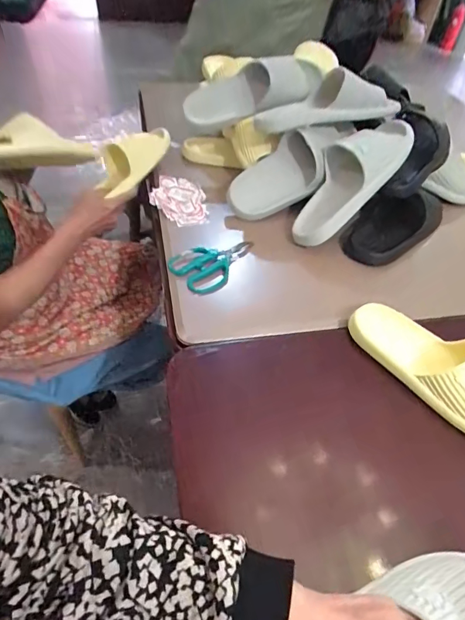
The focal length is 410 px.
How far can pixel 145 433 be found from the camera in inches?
50.48

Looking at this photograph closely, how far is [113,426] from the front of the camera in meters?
1.260

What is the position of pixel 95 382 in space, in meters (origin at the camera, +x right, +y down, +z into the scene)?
(-0.299, 0.159, 0.899)

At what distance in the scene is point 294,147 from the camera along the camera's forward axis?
0.758 metres

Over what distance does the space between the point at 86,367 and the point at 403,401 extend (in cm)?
61.3

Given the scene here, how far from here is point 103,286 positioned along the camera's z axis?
995mm

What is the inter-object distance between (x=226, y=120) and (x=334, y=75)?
236 mm

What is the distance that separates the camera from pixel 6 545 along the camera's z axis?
274 mm

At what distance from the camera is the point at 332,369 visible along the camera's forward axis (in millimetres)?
596

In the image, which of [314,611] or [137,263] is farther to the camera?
[137,263]

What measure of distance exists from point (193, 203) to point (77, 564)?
59.8cm

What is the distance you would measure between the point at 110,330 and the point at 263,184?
1.440 feet

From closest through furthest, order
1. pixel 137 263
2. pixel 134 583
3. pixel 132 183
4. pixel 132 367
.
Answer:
1. pixel 134 583
2. pixel 132 183
3. pixel 132 367
4. pixel 137 263

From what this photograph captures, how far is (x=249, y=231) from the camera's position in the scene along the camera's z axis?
741 mm

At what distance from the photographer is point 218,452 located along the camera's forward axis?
66.1cm

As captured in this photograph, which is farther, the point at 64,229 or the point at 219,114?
the point at 219,114

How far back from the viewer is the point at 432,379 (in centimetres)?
49.4

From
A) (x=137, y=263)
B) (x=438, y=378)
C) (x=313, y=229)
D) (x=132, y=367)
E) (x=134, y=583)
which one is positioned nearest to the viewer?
(x=134, y=583)

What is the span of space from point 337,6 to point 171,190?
4.896 ft

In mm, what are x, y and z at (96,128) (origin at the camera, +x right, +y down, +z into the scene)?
(-606, -810, 1847)

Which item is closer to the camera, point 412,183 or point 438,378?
point 438,378

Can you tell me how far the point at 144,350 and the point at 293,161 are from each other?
19.32 inches

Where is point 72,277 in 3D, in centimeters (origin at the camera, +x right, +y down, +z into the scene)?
(-35.8, -7.3, 92.4)
